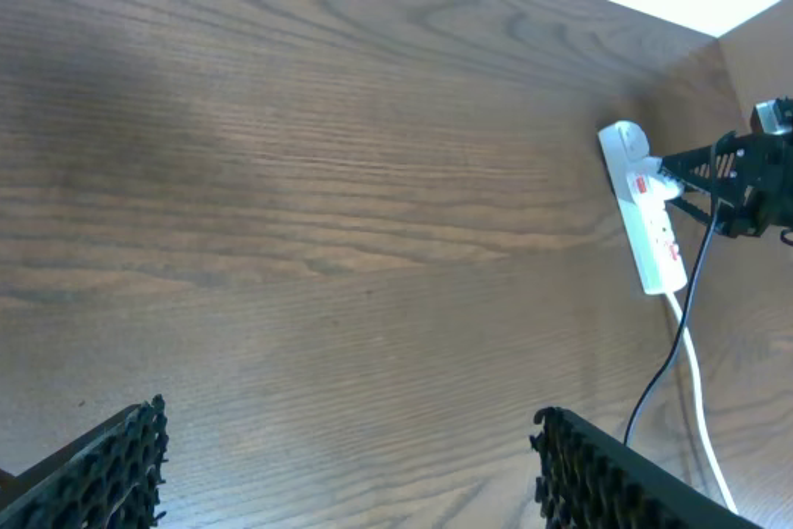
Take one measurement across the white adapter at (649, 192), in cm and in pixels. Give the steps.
True size: about 20.2 cm
Edges: (628, 123), (678, 289)
Size in the image = sqrt((678 - 628)^2 + (289 - 123)^2) = 173 px
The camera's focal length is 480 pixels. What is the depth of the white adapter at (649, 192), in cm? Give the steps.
Distance from the camera = focal length * true size / size in the image = 480 * 20.2 / 173 = 56.0 cm
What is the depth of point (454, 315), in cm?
40.4
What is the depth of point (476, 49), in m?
0.50
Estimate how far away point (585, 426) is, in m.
0.08
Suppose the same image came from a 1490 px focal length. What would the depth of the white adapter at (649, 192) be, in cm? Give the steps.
Distance from the camera = focal length * true size / size in the image = 1490 * 20.2 / 173 = 174.0 cm
